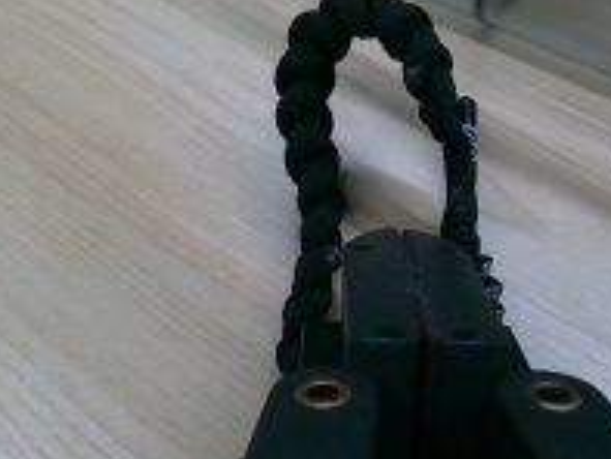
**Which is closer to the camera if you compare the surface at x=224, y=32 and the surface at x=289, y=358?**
the surface at x=289, y=358

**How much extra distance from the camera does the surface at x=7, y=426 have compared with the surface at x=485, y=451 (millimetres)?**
39mm

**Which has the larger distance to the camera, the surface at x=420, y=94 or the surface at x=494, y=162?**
the surface at x=494, y=162

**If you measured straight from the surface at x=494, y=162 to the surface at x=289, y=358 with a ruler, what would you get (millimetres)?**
55mm

